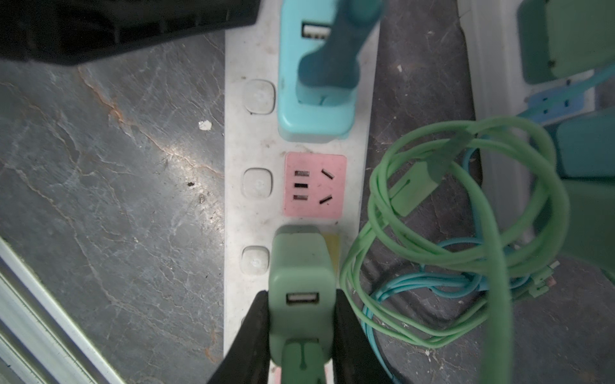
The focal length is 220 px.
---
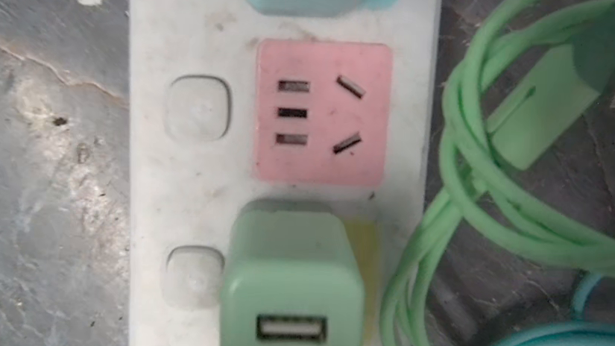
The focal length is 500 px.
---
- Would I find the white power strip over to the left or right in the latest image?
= left
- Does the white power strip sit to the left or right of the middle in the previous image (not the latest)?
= right
